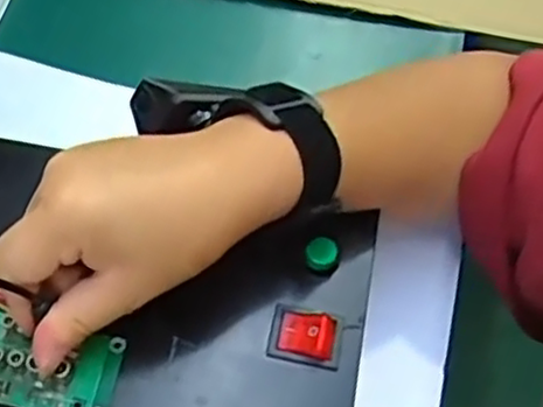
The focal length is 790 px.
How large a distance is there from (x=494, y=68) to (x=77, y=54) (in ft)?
1.024

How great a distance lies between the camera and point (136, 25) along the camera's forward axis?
562mm

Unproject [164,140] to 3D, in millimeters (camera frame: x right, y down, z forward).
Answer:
(-45, -27, 329)

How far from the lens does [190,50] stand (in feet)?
1.887

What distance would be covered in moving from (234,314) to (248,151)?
0.079 metres

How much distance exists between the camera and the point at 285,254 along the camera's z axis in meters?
0.368

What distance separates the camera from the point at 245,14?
54.1cm

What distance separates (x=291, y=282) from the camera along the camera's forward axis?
1.210ft

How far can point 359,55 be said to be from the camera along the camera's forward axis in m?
0.552

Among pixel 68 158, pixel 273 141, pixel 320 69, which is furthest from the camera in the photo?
pixel 320 69

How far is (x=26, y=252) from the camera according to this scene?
0.933 feet

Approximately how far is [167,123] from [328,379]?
137 millimetres

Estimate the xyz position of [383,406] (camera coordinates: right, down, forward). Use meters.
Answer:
(0.057, 0.106, 0.413)

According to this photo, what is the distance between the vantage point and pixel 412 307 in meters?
0.413

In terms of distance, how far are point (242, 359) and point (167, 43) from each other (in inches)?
11.91

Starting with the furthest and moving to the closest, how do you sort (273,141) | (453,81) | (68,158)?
(453,81) > (273,141) > (68,158)

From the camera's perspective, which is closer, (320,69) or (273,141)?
(273,141)

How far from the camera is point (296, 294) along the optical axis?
367mm

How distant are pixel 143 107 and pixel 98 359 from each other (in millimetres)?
119

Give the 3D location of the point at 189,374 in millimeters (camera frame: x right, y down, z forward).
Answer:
(-36, 75, 337)

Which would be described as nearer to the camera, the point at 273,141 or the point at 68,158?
the point at 68,158
